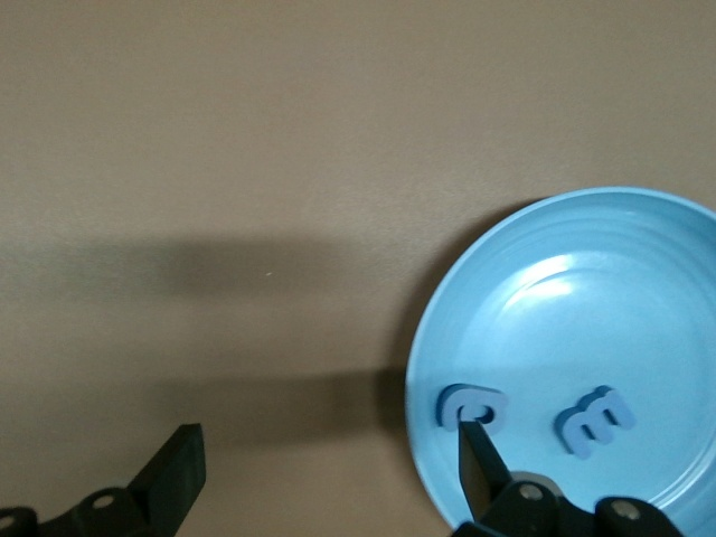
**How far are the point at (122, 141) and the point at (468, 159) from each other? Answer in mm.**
173 mm

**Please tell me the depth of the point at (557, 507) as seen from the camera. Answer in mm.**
99 mm

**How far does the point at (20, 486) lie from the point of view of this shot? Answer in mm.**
217 mm

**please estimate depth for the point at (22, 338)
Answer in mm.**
214 mm

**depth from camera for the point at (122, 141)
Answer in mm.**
212 mm

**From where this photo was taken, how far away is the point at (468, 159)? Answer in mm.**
220 mm

